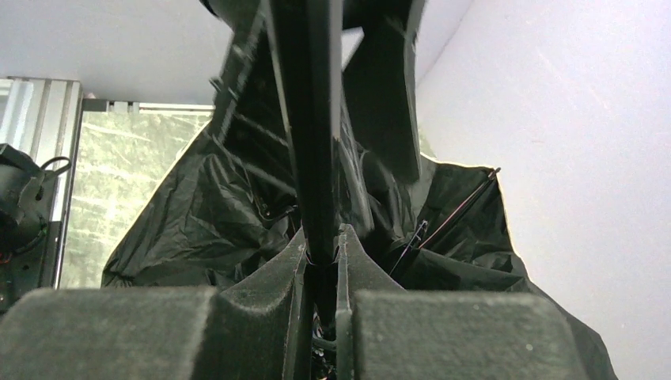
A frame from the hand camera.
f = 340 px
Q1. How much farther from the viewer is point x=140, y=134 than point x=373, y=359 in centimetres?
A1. Roughly 56.4 cm farther from the camera.

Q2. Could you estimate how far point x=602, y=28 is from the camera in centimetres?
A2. Its depth is about 49.7 cm.

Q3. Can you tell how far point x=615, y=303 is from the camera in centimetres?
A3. 50.1 cm or so.

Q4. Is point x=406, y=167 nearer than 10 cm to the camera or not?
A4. No

